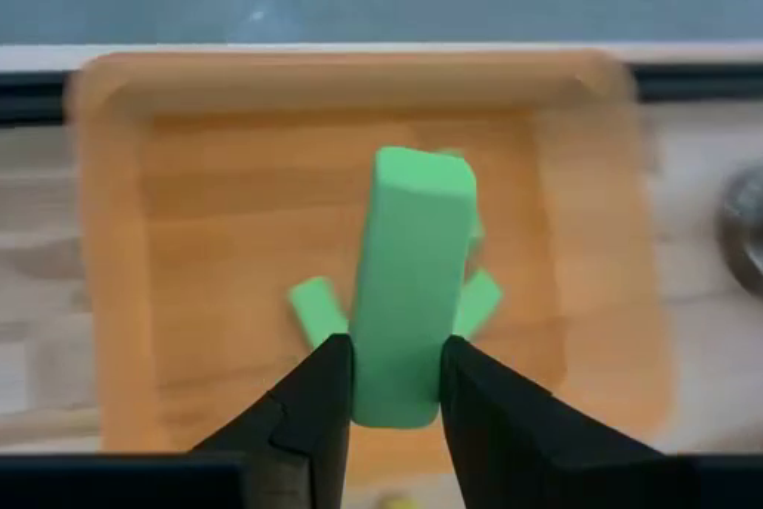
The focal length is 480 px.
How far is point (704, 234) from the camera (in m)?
0.321
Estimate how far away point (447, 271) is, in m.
0.101
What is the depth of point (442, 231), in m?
0.099
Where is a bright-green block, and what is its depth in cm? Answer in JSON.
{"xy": [423, 199], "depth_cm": 9.8}
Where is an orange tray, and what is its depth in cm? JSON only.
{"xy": [229, 139], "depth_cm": 26.5}
